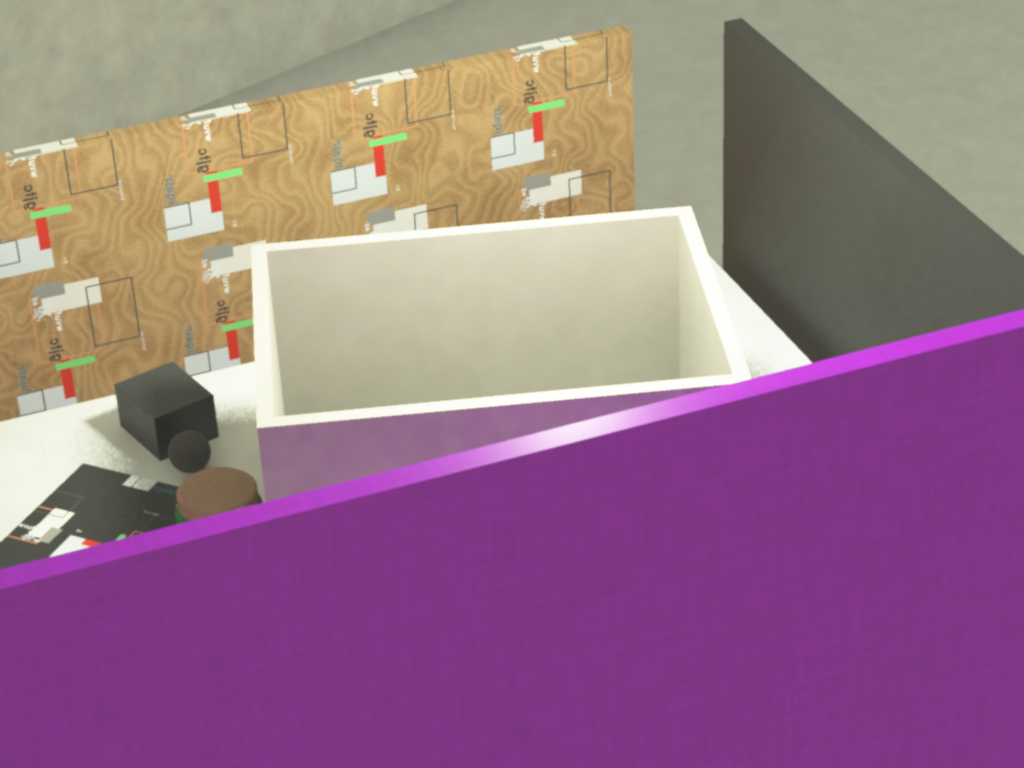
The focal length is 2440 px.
### How far is the block at (165,407) from where the picture was taken, in feet? Number only.
7.5

### Which is closest to the camera between pixel (731,273) and pixel (107,484)?
pixel (107,484)

### Is pixel (97,649) more remote from the camera than the ball at (189,451)?
No

### Depth to pixel (721,62), please. Measure in feet. Number only.
16.5

### Can you tell me which is farther away, pixel (539,294) or pixel (974,515)?
pixel (539,294)

### What's the depth to pixel (445,175), in feet? Number only.
8.8

### Distance, the block at (165,407) to the ball at (189,451), in feet? Number only.
0.2

